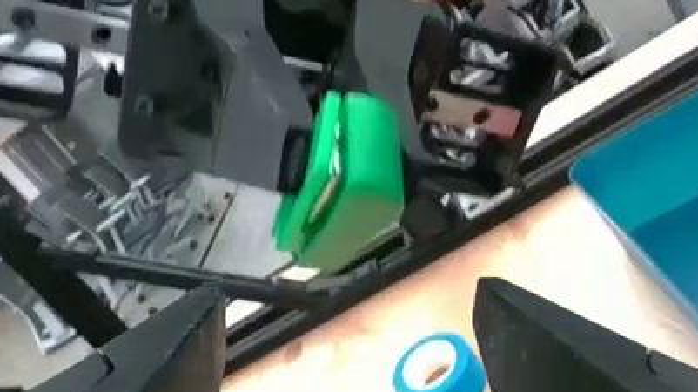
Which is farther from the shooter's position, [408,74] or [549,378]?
[408,74]

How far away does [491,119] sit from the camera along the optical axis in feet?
0.643

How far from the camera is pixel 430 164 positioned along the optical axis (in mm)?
193

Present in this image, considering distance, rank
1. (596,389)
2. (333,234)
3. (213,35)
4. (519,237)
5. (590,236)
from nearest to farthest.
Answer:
(596,389), (333,234), (213,35), (590,236), (519,237)

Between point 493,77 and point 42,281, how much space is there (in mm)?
522

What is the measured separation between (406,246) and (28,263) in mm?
382

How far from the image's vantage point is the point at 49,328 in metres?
3.236

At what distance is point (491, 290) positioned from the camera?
0.330ft

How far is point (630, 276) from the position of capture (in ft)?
1.271

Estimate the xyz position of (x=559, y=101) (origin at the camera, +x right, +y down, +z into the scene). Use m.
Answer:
(0.235, -0.106, 0.656)

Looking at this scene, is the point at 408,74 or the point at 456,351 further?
the point at 456,351

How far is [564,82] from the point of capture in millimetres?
2010

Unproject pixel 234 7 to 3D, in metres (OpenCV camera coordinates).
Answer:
(-0.029, -0.046, 0.136)

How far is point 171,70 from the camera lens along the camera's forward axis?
14.3 cm

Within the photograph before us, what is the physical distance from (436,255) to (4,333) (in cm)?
397.5

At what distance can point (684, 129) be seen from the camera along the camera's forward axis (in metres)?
0.405

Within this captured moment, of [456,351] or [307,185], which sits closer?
[307,185]

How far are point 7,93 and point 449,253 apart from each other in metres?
0.440

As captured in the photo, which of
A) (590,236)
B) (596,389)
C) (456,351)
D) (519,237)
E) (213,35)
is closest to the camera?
(596,389)

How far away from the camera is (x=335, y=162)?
0.312 ft

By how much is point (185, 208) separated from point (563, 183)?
171.77 inches

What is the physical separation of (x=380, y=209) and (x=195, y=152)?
6.9 centimetres

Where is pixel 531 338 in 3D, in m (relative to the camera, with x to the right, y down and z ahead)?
(0.027, 0.021, 0.086)
